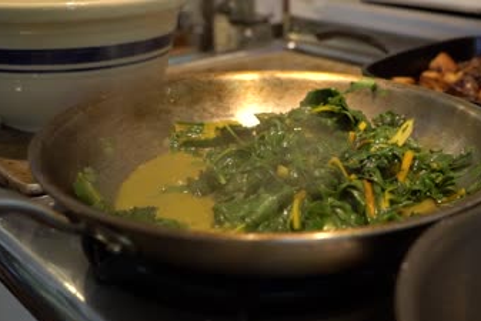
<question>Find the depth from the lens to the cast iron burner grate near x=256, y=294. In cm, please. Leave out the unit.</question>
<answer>55.2</answer>
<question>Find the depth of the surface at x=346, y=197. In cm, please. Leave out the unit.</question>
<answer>63.8</answer>
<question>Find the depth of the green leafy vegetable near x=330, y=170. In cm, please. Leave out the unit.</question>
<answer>66.3</answer>
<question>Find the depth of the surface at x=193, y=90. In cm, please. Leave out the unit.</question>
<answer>77.9</answer>
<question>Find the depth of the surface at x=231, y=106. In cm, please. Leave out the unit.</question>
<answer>79.1</answer>
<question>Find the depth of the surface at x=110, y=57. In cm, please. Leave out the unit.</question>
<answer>76.5</answer>
